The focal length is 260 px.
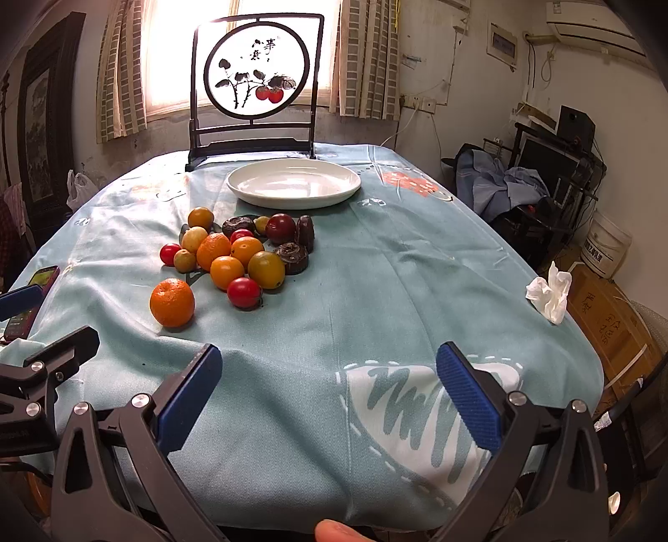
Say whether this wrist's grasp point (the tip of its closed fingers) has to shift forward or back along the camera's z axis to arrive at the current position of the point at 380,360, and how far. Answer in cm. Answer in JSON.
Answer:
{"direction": "forward", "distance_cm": 7.4}

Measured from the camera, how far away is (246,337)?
212 mm

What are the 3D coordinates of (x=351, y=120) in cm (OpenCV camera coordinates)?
(10.7, -78.9, 116.6)

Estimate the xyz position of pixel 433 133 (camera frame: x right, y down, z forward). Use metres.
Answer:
(0.596, -0.801, 1.243)

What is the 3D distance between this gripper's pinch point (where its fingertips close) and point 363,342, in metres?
0.094

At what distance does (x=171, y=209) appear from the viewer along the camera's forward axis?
40.2 cm

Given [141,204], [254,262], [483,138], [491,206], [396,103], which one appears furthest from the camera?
[483,138]

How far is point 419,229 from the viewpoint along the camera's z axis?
380mm

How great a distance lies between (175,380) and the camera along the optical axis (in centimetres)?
7.5

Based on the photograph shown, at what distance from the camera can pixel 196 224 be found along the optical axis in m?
0.337

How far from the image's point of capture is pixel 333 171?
540 millimetres

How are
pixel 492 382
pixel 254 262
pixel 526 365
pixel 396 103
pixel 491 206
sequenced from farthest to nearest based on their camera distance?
pixel 396 103
pixel 491 206
pixel 254 262
pixel 526 365
pixel 492 382

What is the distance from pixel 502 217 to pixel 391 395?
104.1cm

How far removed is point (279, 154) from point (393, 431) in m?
0.766

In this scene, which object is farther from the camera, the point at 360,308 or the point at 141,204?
the point at 141,204

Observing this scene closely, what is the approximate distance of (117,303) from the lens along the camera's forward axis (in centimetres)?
21.8

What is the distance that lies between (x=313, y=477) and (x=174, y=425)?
0.333 ft

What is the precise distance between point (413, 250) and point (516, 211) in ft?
2.759

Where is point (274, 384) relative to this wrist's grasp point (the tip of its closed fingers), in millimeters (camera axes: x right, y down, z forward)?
(-37, 35, 22)

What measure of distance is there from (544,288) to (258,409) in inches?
13.24

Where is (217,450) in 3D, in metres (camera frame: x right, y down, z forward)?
(-0.072, 0.114, 0.123)

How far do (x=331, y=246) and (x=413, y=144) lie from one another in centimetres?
125.4

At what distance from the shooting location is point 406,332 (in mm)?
226

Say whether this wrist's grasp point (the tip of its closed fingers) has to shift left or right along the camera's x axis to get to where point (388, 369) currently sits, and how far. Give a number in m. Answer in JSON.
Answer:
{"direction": "right", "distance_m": 0.040}

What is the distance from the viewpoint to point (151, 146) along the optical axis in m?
1.053

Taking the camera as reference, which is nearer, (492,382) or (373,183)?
(492,382)

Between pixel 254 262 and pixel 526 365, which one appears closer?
pixel 526 365
